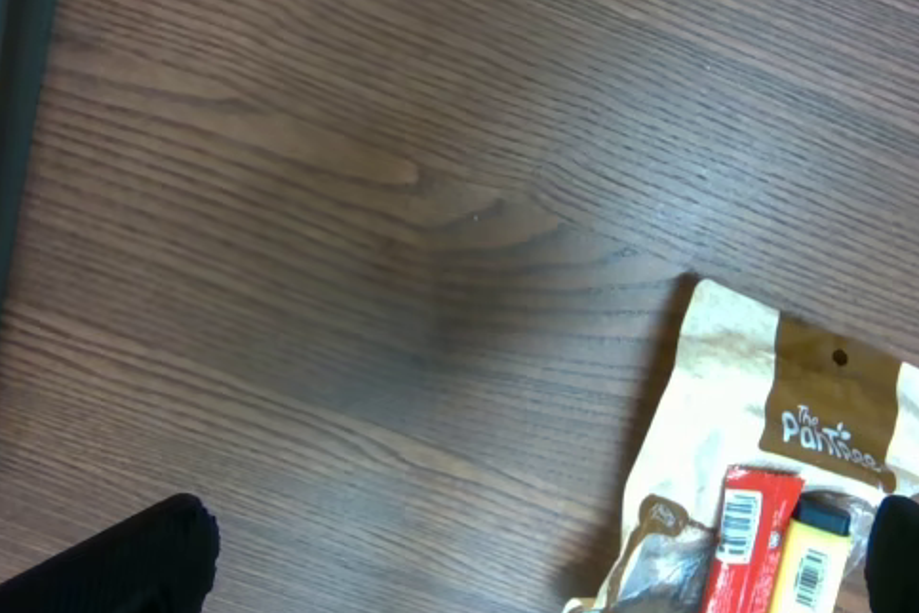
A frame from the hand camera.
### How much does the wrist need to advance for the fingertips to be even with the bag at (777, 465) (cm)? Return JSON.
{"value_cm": 13}

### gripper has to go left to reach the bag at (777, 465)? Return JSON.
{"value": false}

